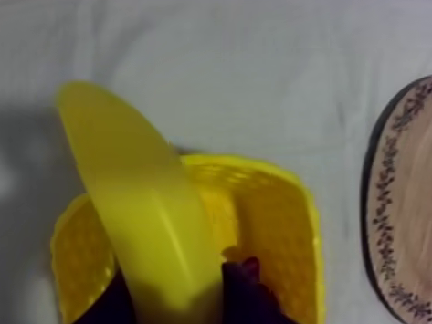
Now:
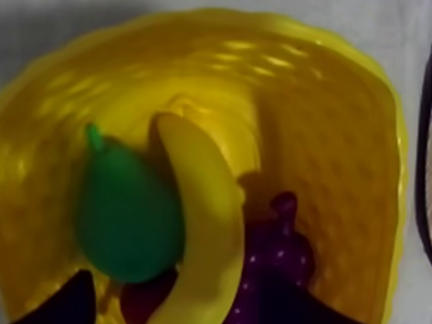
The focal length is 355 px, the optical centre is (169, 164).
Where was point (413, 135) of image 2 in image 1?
[356, 210]
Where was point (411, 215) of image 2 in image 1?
[361, 272]
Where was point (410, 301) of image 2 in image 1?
out of view
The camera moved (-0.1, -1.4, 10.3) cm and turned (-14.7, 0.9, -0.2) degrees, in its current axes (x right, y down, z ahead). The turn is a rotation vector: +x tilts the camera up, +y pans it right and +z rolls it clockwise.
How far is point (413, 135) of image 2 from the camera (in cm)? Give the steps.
Same point in image 1: (356, 210)
Lens distortion: too large to triangulate
Depth: about 22.2 cm
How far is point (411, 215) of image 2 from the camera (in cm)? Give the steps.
Same point in image 1: (361, 272)
Lens distortion: too large to triangulate
Depth: about 23.8 cm
